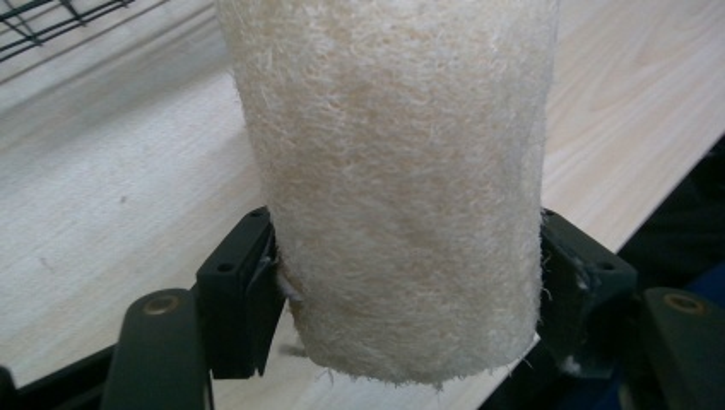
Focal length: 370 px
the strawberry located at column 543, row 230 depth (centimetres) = can't see any strawberry
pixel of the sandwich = not in frame
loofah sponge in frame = yes
